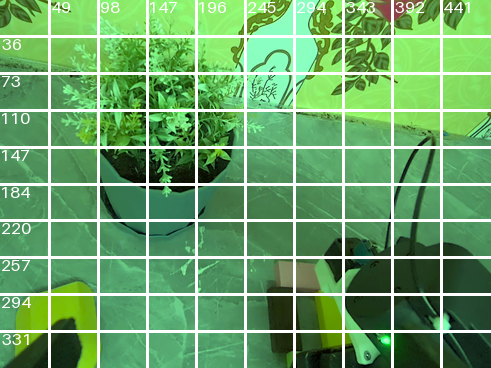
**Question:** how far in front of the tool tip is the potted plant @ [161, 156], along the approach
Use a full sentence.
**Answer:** In the gripper's forward direction, the gap from the tips to the potted plant @ [161, 156] measures 0.156 m.

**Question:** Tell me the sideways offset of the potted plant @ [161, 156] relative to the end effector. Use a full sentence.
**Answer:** The off-center distance of the potted plant @ [161, 156] from the gripper centerline is 0.052 m left.

